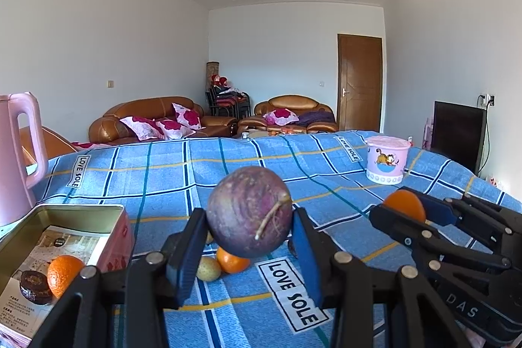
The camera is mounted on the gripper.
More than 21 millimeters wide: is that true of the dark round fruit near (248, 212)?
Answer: yes
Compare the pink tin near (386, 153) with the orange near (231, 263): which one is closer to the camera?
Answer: orange
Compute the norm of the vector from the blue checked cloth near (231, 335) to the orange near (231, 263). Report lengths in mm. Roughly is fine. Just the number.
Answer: 73
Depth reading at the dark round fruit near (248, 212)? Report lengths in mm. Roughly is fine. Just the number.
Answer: 101
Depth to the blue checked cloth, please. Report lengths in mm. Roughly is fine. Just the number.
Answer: 136
